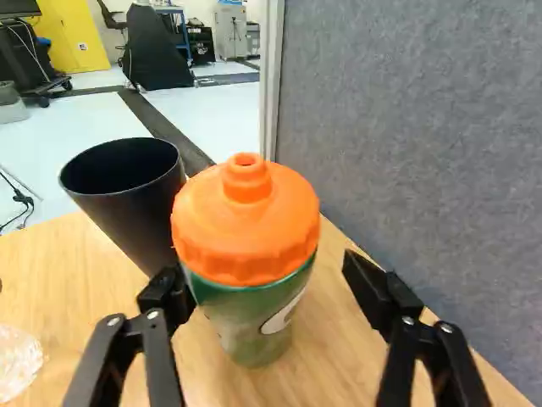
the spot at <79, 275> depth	269 mm.
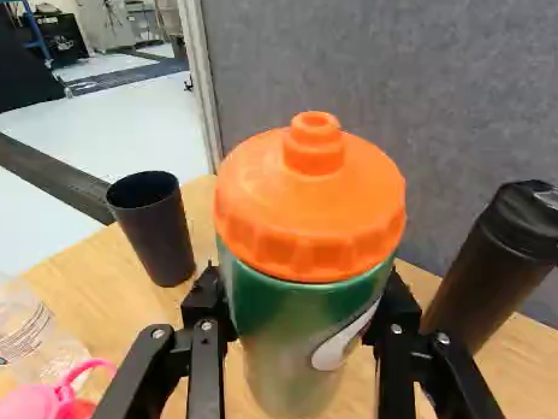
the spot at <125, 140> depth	2542 mm.
